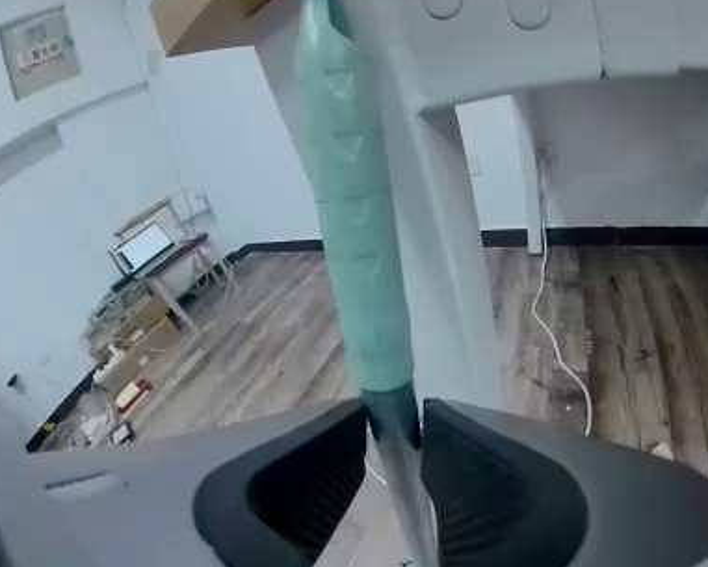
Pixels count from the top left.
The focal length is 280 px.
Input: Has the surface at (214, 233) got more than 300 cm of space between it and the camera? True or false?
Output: False.
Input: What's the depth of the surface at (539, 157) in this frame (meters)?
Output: I'd say 0.729 m.
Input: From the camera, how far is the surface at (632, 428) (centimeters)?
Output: 40.2 cm, roughly.
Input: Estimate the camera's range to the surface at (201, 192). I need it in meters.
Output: Roughly 1.922 m.
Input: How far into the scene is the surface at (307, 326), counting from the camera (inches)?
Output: The camera is 45.7 in from the surface at (307, 326).
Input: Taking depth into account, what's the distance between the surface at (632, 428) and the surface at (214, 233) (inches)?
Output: roughly 95.6 in
